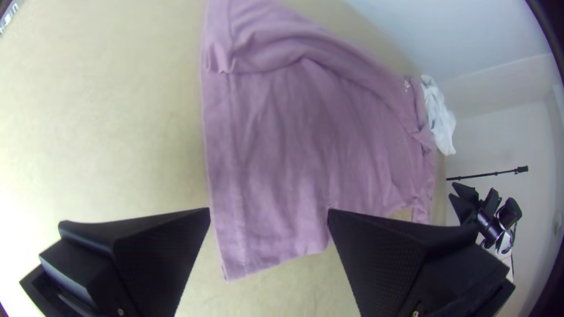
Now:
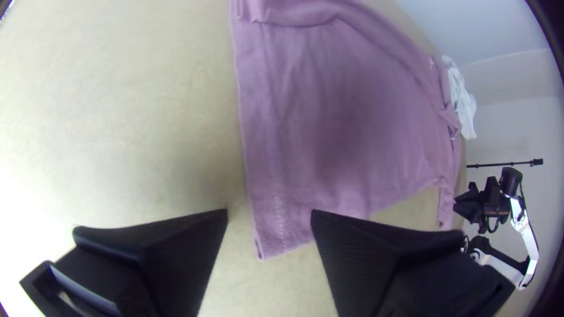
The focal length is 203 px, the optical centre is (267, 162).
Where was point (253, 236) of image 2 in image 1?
[219, 262]
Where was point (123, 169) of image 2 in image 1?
[114, 208]
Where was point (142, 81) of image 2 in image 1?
[126, 134]
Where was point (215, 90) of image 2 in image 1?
[186, 142]
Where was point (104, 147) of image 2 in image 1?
[98, 189]
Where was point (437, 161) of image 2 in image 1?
[410, 183]
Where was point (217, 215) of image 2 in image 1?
on the gripper
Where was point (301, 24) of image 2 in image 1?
[267, 69]
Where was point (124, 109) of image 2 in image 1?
[113, 158]
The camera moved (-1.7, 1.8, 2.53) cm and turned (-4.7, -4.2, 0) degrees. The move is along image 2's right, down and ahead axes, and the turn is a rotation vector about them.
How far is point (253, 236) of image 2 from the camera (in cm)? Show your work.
Same point in image 1: (219, 262)
Lens distortion: too large to triangulate
Depth ≈ 12.3 cm
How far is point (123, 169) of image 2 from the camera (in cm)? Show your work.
Same point in image 1: (114, 208)
Lens distortion: too large to triangulate
Depth ≈ 9.1 cm
